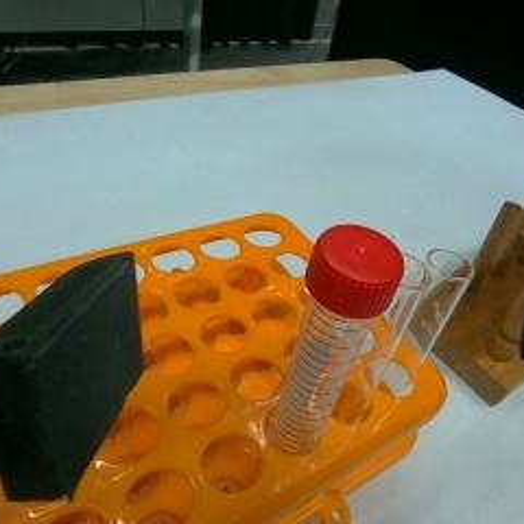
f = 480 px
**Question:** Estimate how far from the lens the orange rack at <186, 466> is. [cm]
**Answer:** 13.6 centimeters

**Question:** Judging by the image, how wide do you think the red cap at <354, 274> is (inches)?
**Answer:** 0.8 inches

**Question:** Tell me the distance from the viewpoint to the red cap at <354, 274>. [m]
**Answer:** 0.099 meters

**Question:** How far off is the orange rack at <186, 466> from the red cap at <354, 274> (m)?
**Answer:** 0.080 meters

